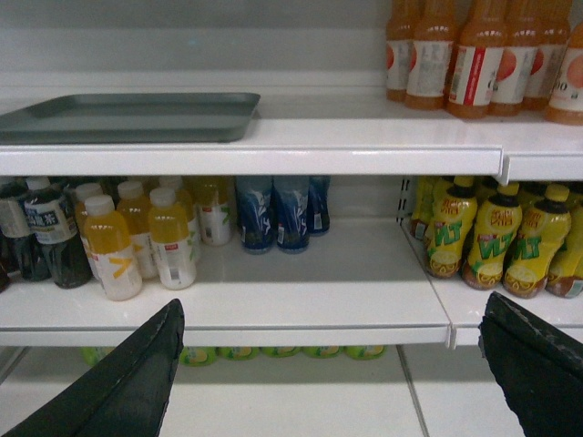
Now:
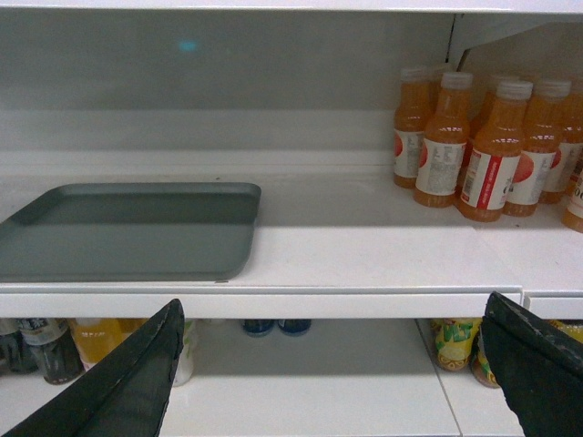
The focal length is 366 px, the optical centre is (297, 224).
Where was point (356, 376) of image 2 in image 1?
[352, 282]
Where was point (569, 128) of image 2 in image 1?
[551, 31]
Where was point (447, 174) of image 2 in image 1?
[435, 74]
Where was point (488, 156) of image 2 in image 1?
[473, 48]
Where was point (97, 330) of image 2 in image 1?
[105, 223]
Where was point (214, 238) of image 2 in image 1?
[217, 121]
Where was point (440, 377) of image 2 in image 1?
[431, 282]
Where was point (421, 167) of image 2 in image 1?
[411, 70]
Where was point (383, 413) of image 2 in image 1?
[377, 308]
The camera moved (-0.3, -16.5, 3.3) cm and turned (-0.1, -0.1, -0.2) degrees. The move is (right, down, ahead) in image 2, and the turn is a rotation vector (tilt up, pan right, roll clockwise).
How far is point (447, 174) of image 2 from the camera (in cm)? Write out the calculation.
In image 1: (435, 74)
Lens distortion: small
With the camera's turn undone = (435, 74) rotated by (0.1, 0.1, 0.2) degrees = (436, 74)
Parallax in y = 74 - 174 = -100 px
Pixels from centre = 74 - 224 = -150 px
Depth = (focal length · move down - pixels from centre · move ahead) / parallax = (366 · (-16.5) - (-150) · 3.3) / (-100) = (-6039 - (-495)) / (-100) = -5544 / (-100) = 55.4 cm
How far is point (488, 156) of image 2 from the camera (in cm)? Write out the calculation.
In image 1: (473, 48)
Lens distortion: small
With the camera's turn undone = (473, 48) rotated by (0.1, 0.1, 0.2) degrees = (475, 48)
Parallax in y = 48 - 156 = -108 px
Pixels from centre = 48 - 224 = -176 px
Depth = (focal length · move down - pixels from centre · move ahead) / parallax = (366 · (-16.5) - (-176) · 3.3) / (-108) = (-6039 - (-580.8)) / (-108) = -5458.2 / (-108) = 50.5 cm
